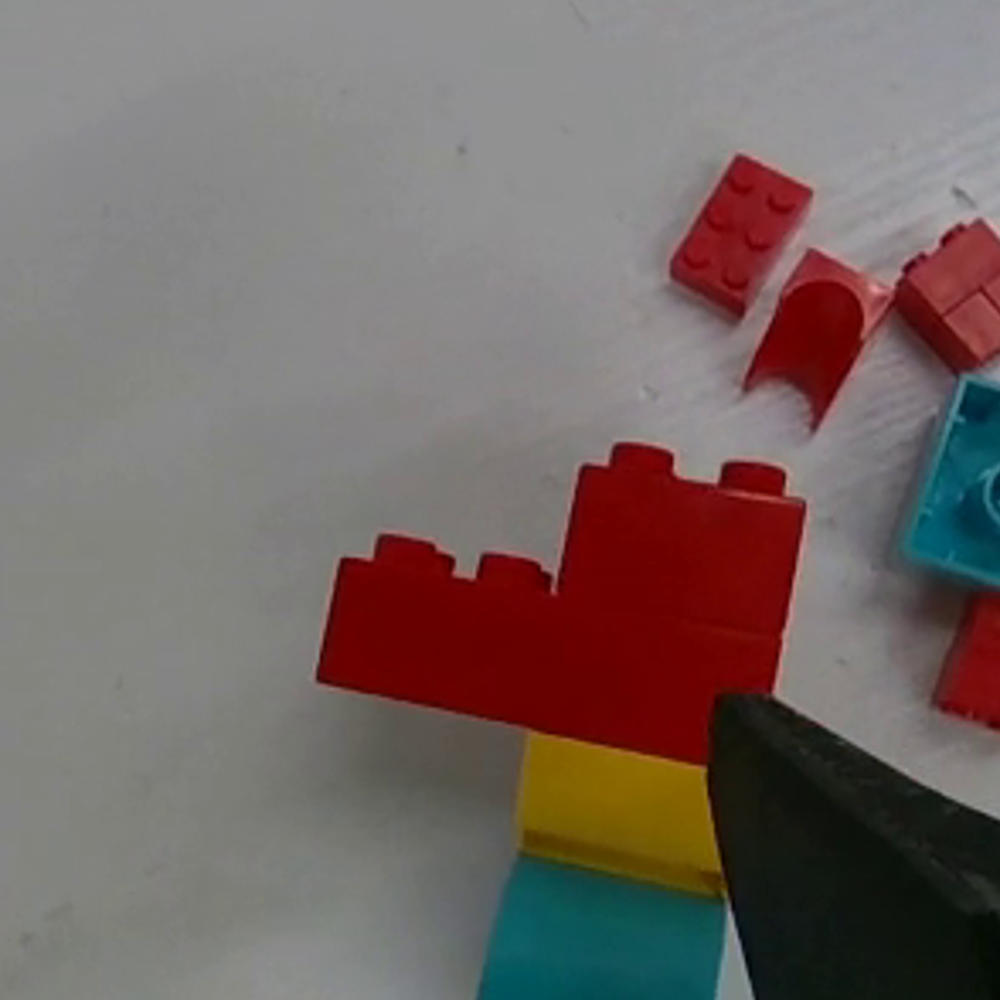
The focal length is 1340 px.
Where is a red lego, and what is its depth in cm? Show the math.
Location: (750, 219)
Endpoints: (704, 294), (777, 171)
Size in the image = √((777 − 704)² + (294 − 171)²) = 143 px
Real size ≈ 2.5 cm
Distance = focal length × real size / size in the image = 1340 × 2.5 / 143 = 23.4 cm
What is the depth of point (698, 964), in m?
0.18
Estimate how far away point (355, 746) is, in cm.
25.3
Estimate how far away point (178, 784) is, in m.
0.26
